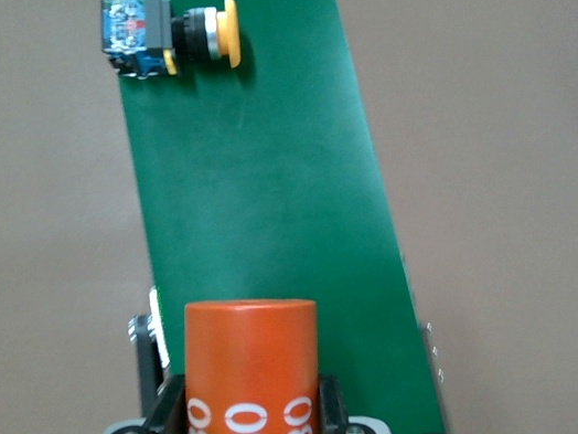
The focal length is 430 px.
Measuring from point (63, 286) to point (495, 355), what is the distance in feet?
1.086

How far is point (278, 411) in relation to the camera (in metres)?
0.122

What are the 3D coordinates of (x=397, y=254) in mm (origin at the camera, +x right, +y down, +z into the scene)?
(66, 23, 259)

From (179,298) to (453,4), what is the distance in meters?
0.333

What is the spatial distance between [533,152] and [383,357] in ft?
0.730

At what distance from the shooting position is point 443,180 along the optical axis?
34.5 cm

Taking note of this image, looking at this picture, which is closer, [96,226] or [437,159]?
[96,226]

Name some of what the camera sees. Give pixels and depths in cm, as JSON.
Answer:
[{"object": "smooth orange cylinder", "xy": [252, 391], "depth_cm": 12.1}]

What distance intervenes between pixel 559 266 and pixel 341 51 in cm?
23.8

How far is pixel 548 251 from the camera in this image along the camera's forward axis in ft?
1.108

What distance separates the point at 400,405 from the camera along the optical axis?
0.806 ft

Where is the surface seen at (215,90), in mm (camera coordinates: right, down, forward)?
(-47, -80, 274)

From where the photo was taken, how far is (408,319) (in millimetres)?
253

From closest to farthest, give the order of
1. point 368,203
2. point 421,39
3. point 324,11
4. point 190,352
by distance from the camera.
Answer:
point 190,352 → point 368,203 → point 324,11 → point 421,39

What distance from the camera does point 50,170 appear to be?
0.330 m

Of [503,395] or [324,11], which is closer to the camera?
[324,11]

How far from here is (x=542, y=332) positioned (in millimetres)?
326

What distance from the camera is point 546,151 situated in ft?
1.160
